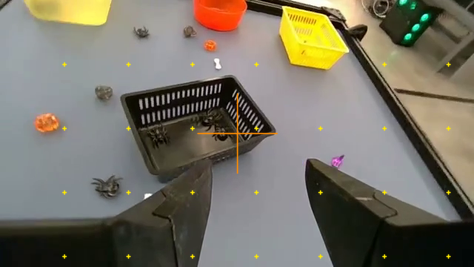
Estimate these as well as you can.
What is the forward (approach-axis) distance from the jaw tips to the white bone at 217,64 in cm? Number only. 35.6
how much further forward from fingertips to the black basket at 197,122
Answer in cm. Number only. 23.2
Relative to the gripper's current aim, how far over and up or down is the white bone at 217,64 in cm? left by 4.3, up by 1.6
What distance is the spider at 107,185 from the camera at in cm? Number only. 26.0
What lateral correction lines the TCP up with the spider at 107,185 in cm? left by 14.8
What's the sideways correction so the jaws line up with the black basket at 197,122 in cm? left by 6.4
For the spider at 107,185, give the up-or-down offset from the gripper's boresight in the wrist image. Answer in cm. down by 8.8
